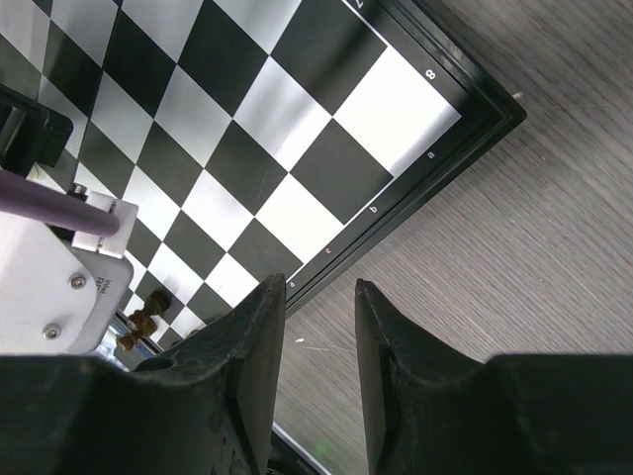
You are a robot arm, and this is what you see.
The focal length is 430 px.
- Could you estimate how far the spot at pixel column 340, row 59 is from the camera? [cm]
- about 16.1 centimeters
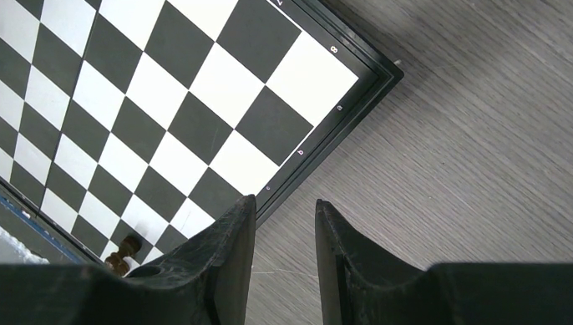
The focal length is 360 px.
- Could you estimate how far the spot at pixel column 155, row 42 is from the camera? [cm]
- about 21.0 centimeters
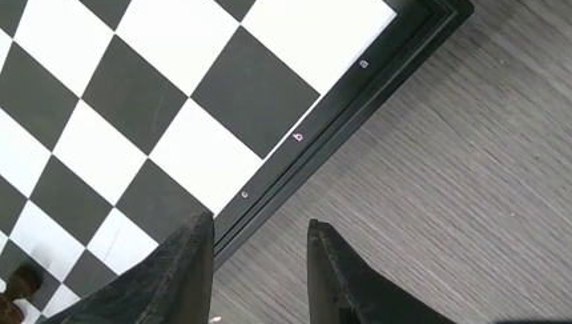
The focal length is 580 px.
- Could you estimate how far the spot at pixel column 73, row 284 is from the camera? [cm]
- about 28.8 centimeters
